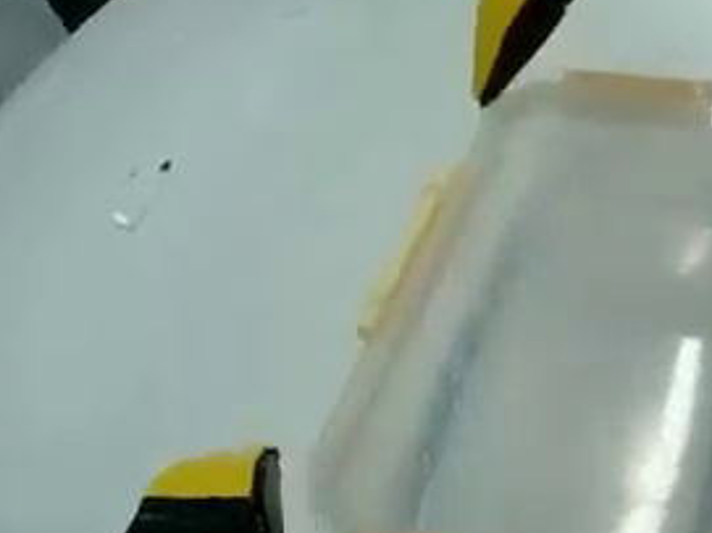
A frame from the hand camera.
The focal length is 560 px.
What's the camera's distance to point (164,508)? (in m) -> about 0.088 metres
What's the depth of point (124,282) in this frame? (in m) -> about 0.341 metres
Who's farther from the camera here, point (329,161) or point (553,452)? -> point (329,161)
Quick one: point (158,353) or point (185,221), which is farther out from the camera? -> point (185,221)
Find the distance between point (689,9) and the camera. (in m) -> about 0.300 metres
